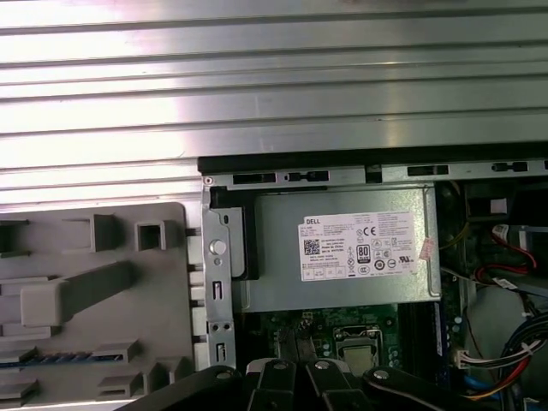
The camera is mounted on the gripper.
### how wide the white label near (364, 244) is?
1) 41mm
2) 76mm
1)

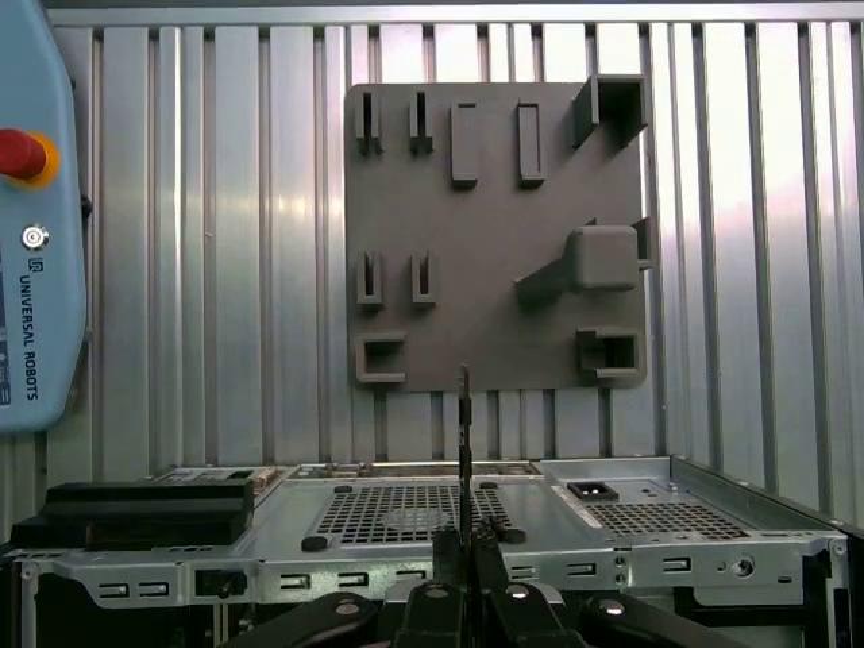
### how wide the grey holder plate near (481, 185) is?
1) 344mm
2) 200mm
2)

